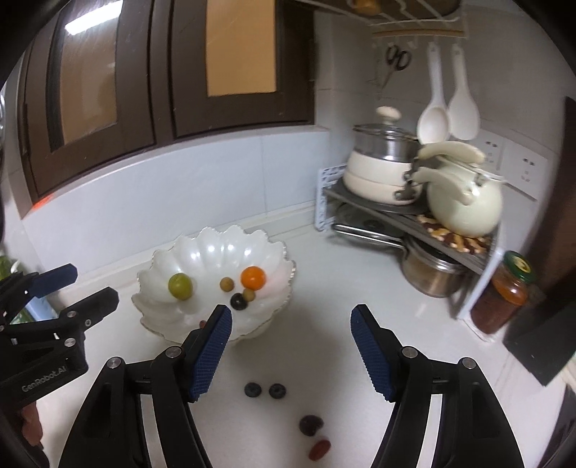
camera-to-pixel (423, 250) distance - 34.5 centimeters
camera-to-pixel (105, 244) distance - 34.8 centimeters
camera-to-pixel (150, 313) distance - 29.8 centimeters
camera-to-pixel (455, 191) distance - 23.8 centimeters
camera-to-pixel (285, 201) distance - 54.2 centimeters
